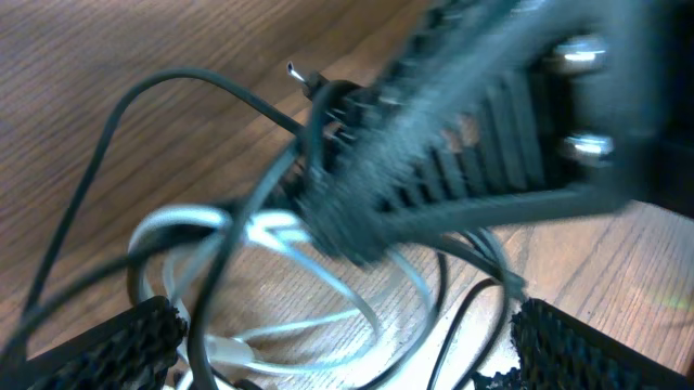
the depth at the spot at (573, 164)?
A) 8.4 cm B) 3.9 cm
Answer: A) 8.4 cm
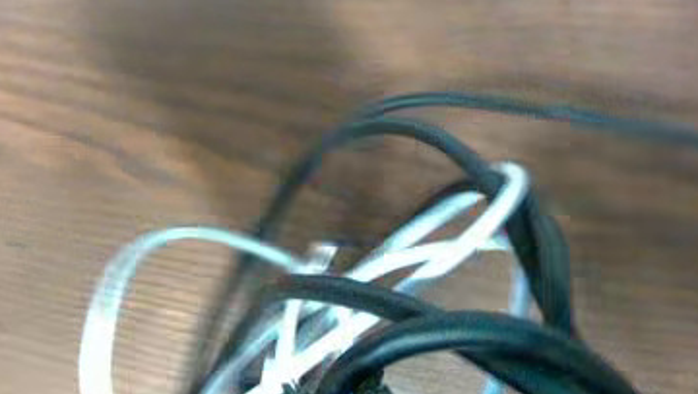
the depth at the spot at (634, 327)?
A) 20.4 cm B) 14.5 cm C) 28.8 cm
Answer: A) 20.4 cm
